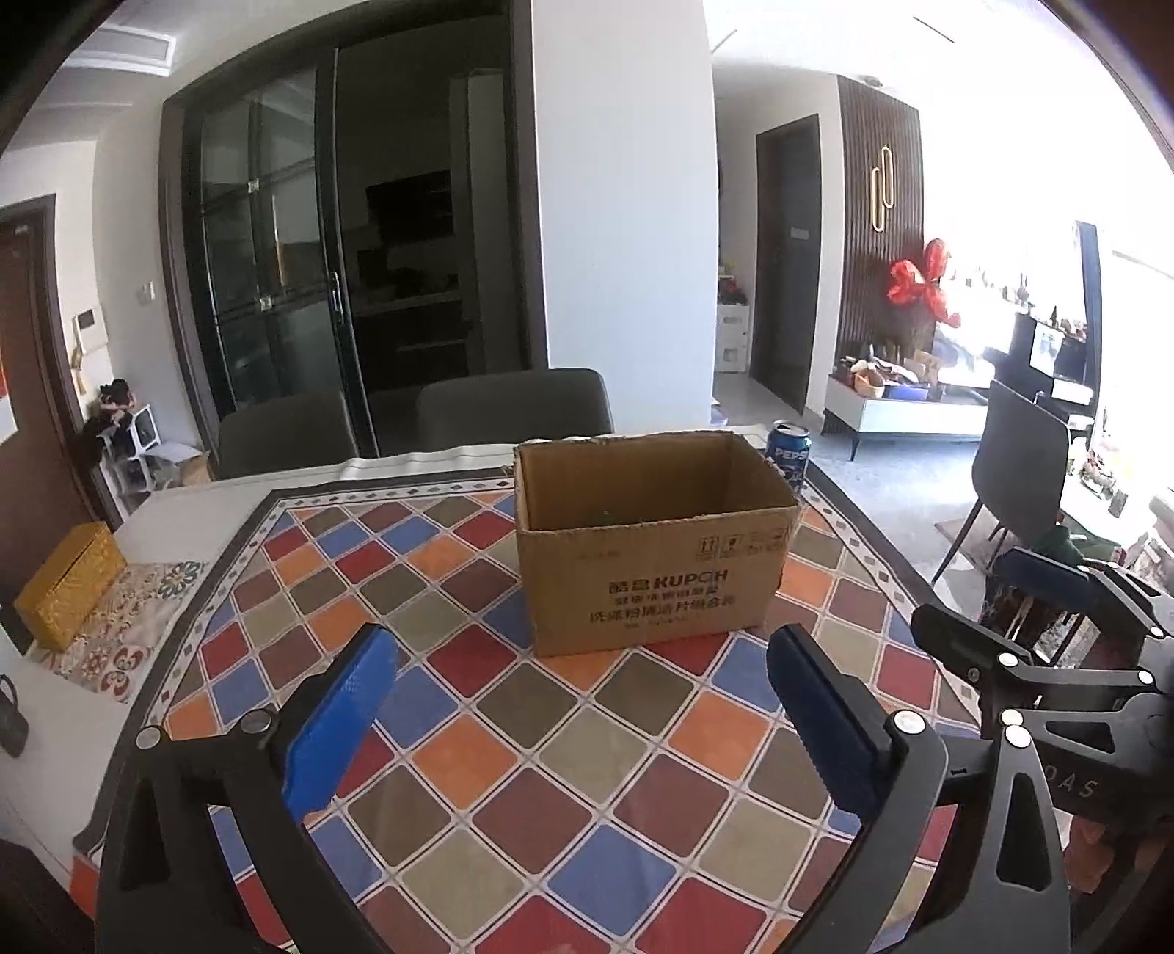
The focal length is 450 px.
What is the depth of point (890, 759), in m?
0.057
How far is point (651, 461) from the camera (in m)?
0.459
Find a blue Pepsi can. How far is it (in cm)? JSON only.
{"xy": [789, 453], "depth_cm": 55.1}
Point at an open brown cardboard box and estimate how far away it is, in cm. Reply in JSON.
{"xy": [646, 543], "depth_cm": 33.4}
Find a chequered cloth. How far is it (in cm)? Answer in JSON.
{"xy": [513, 770], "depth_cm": 30.2}
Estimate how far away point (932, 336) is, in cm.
202.6
